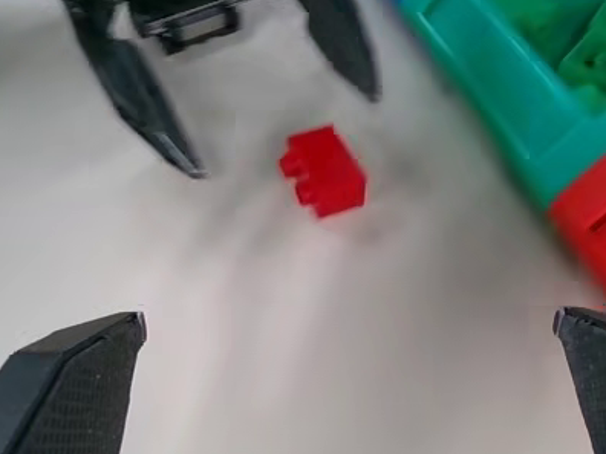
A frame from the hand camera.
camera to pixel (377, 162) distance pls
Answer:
It's about 245 millimeters away.
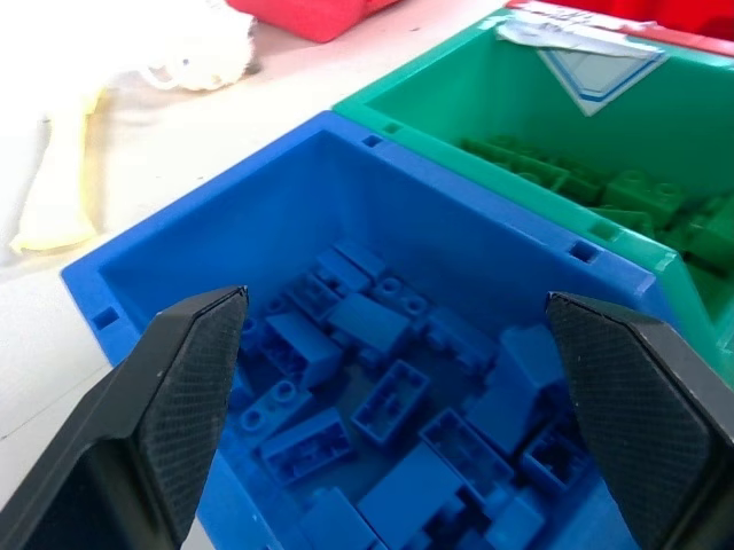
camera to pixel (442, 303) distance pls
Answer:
It's about 217 millimeters away.
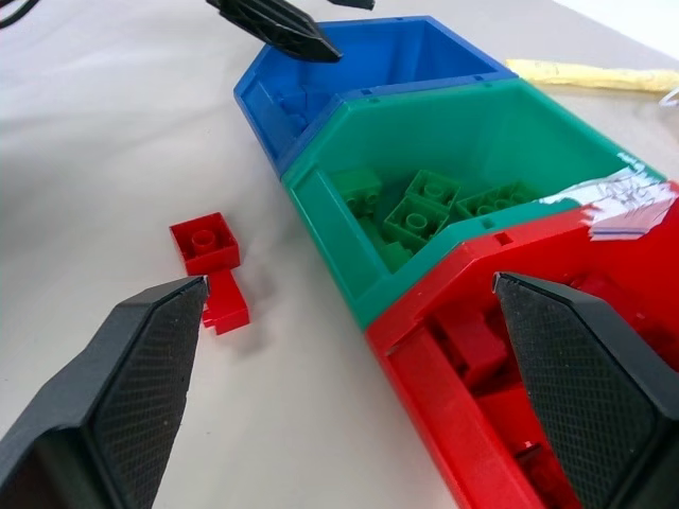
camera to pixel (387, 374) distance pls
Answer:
It's about 186 millimeters away.
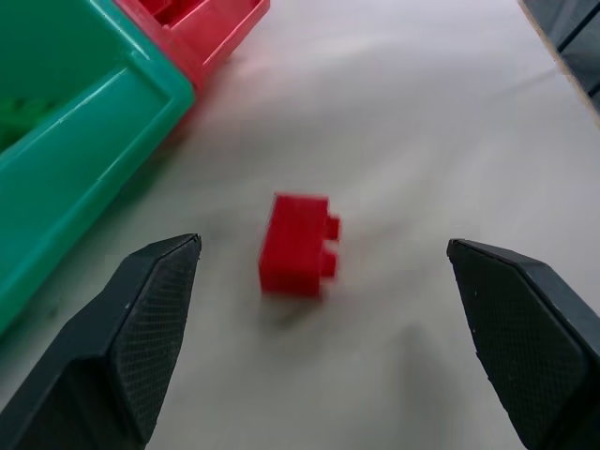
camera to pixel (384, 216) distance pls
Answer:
It's about 146 millimeters away.
